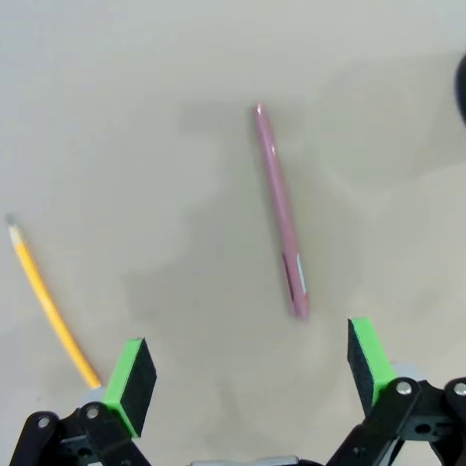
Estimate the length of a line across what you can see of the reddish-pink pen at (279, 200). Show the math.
Actual size ~ 14.4 cm
Opposite edges: (261, 105), (303, 318)
Apparent size = sqrt((303 - 261)**2 + (318 - 105)**2) = 217 px
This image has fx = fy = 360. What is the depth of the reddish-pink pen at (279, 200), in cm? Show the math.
Distance from the camera = focal length * actual size / apparent size = 360 * 14.4 / 217 = 23.9 cm
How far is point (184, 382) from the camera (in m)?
0.250
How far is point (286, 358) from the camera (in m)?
0.248
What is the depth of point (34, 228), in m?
0.229
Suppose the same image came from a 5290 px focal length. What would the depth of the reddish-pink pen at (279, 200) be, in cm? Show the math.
Distance from the camera = focal length * actual size / apparent size = 5290 * 14.4 / 217 = 351.0 cm
